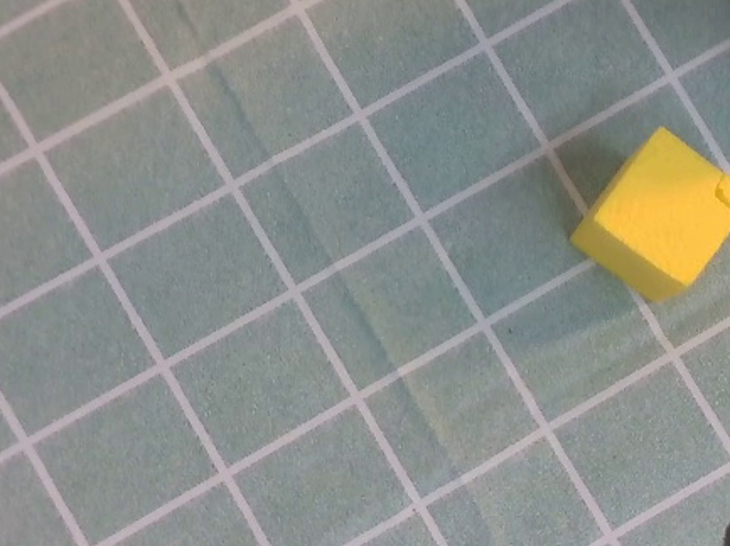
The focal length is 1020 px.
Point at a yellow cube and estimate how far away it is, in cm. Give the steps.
Location: (668, 209)
Edges: (620, 277), (703, 160)
Size in the image = √((703 − 620)² + (277 − 160)²) = 143 px
Actual size ≈ 4.5 cm
Depth = focal length × actual size ÷ size in the image = 1020 × 4.5 ÷ 143 = 32.1 cm
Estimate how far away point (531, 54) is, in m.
0.348
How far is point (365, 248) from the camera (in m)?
0.339
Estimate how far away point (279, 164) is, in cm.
34.1
